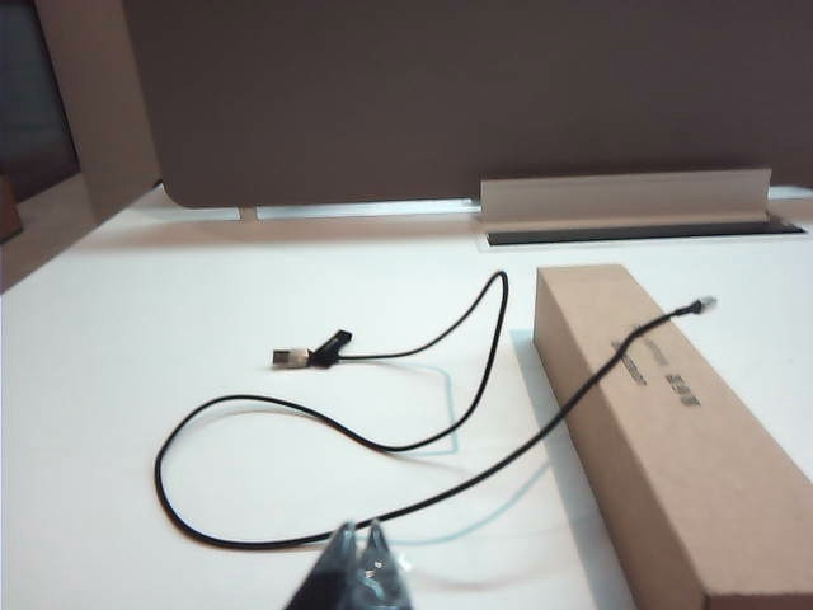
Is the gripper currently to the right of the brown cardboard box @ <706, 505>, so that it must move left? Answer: no
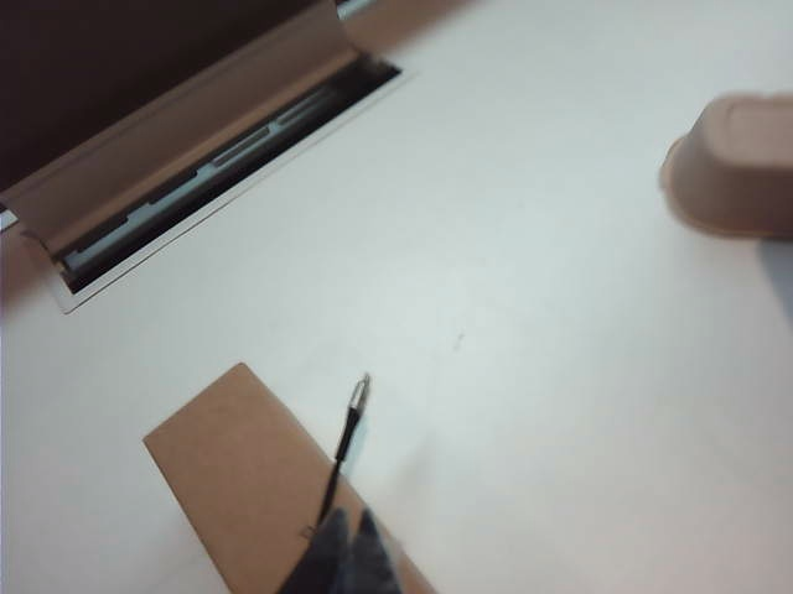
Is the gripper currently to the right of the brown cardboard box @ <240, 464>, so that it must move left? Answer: yes
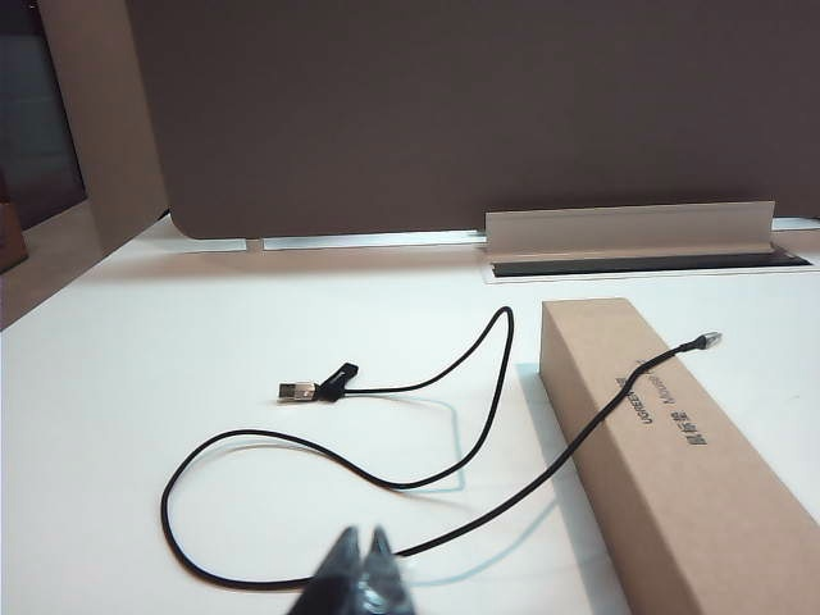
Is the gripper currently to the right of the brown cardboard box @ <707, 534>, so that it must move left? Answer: no
